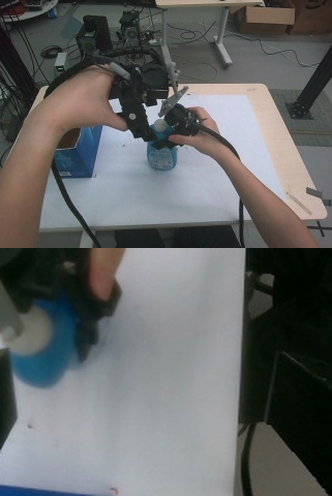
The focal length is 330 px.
**I want the one farther from the camera, point (175,485) or the bottle at (47,347). Answer in a sentence.**
That's point (175,485).

**Which has the lower depth value, the blurred cap at (32,333) or point (203,407)? Answer in a sentence.**
That's the blurred cap at (32,333).

**Along the viewing direction, how far away is point (306,273)? Tell me briefly.**
Around 53cm.

**What distance separates point (171,460) from the blurred cap at (32,333)? Tell me briefly.**
Roughly 28cm in a straight line.

**Give me the range from the camera to point (59,327). Tell me briefly.**
21cm from the camera.

**Camera-to-point (148,291) range? Tell me briefly.**
About 39cm from the camera.

**What's the depth of point (171,460) in this frame? Tell me briefly.**
42cm, roughly.

**Checking: how far is point (69,268) from my camera right now? Answer in a sentence.**
That's 18cm.

